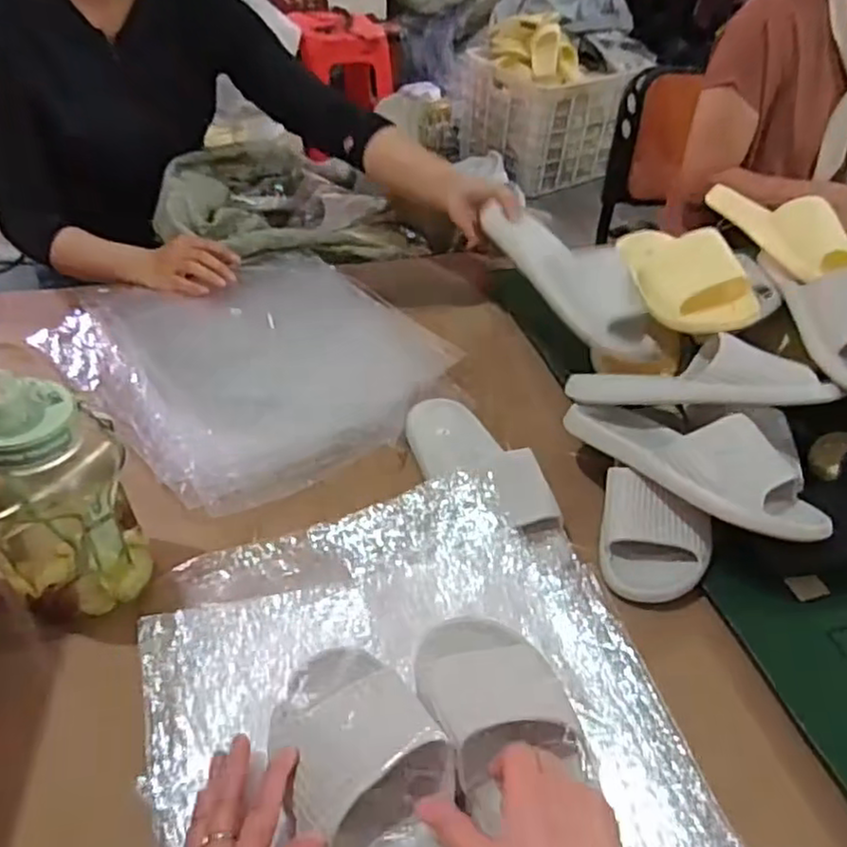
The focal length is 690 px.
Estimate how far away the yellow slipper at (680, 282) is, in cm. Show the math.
Opposite edges: (617, 243), (761, 317)
Physical span across the line of sight ≈ 19.6 cm
Apparent span = √((761 - 617)² + (317 - 243)²) = 162 px
Distance = focal length × physical span / apparent span = 690 × 19.6 / 162 = 83.5 cm
